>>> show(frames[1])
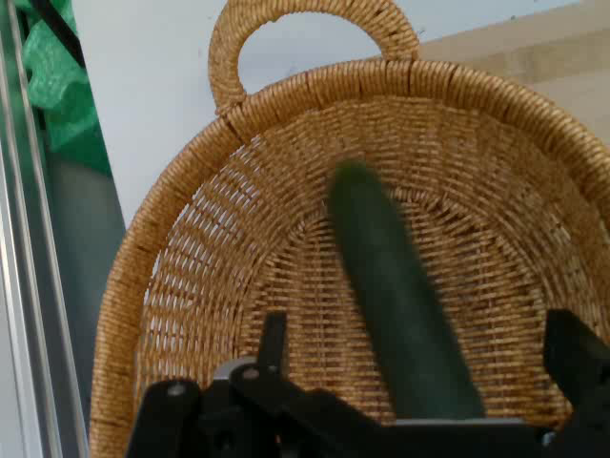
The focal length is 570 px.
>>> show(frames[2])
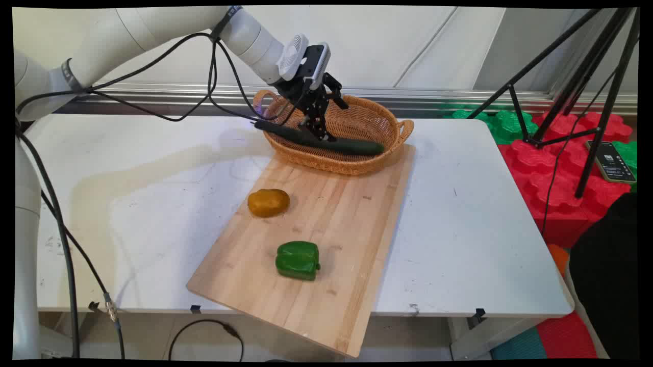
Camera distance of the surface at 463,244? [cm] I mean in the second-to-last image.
30.2 centimeters.
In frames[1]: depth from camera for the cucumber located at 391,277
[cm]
27.7 centimeters.
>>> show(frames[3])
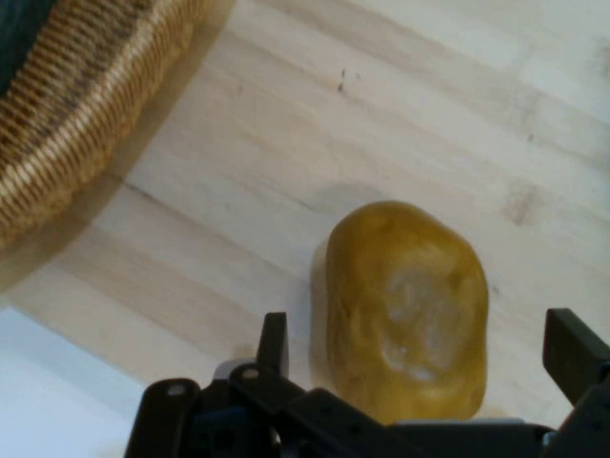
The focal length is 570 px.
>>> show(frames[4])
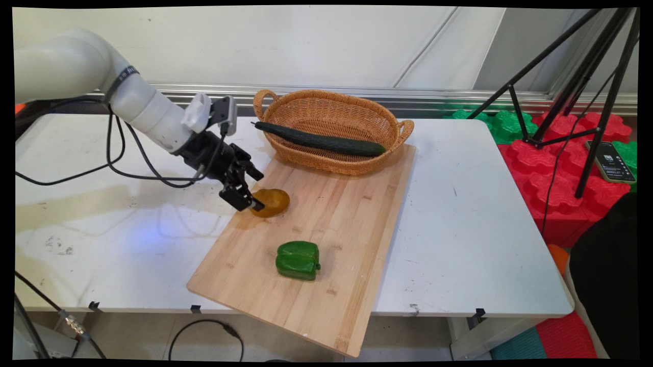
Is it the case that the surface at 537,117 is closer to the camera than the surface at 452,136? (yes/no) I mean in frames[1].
Yes.
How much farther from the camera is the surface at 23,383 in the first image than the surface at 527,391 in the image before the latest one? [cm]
25.1 centimeters.
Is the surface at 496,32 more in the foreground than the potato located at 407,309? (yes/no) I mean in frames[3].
No.
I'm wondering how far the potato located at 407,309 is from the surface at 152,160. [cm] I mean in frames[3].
14.1 centimeters.
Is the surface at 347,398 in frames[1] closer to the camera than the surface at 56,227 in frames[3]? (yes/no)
No.
